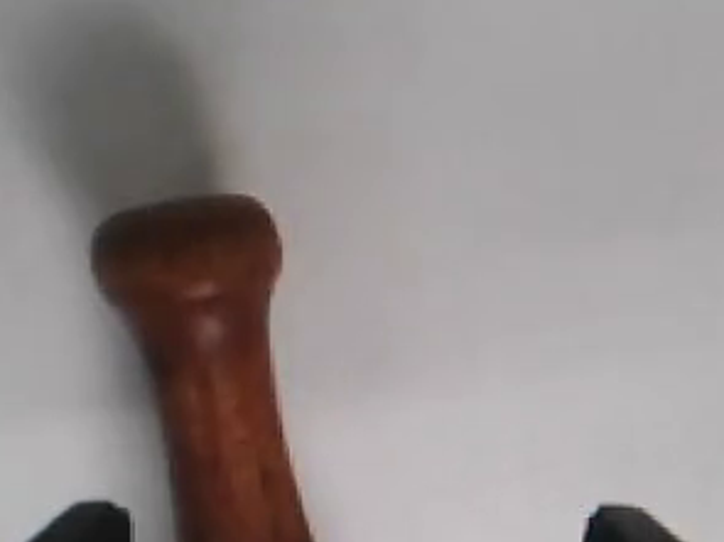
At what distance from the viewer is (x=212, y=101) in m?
0.176

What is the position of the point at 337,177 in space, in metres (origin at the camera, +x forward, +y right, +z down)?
(0.181, -0.004, -0.014)

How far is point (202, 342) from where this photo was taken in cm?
15.2

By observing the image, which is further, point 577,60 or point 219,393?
point 577,60

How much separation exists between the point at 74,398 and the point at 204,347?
0.035 meters

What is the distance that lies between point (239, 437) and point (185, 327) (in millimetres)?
17

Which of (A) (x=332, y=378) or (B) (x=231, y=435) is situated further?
(A) (x=332, y=378)

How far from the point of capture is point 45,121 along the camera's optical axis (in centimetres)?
17.1

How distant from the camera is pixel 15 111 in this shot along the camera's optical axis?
0.170 metres

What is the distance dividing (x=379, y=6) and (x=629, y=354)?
6.8 centimetres

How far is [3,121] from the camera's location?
0.170m

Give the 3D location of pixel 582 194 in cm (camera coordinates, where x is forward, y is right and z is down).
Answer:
(18.9, 3.4, -1.2)

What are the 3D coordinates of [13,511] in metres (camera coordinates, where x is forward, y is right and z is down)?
(0.178, -0.052, 0.036)

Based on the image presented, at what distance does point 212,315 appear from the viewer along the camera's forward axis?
0.495 feet

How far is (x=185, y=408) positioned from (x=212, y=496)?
0.48 inches

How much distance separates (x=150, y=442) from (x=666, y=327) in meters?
0.084

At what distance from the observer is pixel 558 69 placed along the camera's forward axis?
0.610 ft

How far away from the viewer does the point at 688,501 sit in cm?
20.0

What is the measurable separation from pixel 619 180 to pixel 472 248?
0.026 meters

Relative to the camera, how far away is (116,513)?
11.2 cm

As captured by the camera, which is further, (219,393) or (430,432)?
(430,432)
